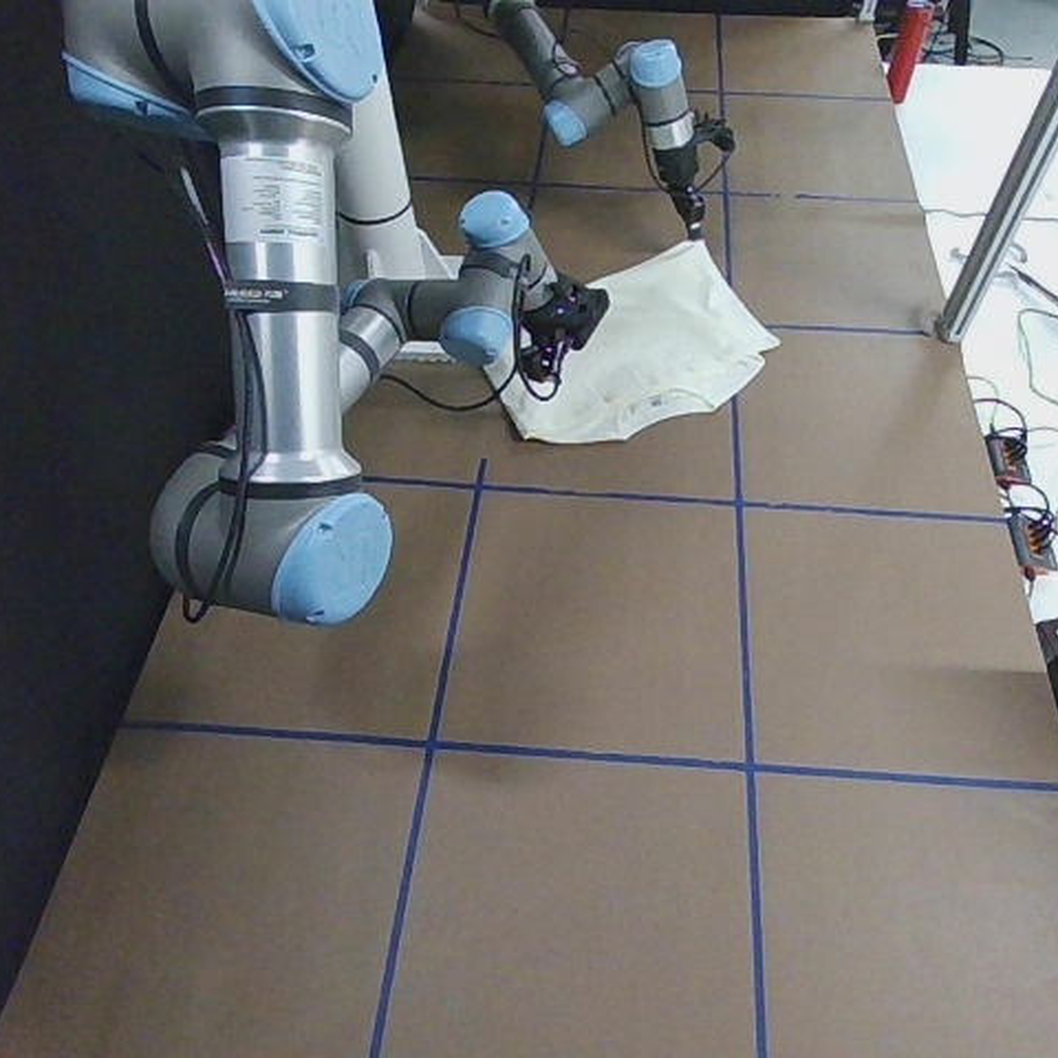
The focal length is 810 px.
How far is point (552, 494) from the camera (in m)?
1.24
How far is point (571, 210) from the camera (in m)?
1.66
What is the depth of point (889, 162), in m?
1.77
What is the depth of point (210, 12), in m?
0.58
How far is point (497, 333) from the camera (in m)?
0.94
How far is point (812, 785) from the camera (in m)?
0.99
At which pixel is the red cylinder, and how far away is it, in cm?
(915, 31), 196.0 cm
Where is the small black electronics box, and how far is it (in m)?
(1006, 452), 1.376 m
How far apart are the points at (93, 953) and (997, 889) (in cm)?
100.5
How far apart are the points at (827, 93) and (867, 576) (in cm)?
133.6
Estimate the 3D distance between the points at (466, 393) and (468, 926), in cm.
80.7
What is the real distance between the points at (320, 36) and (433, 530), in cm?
71.9
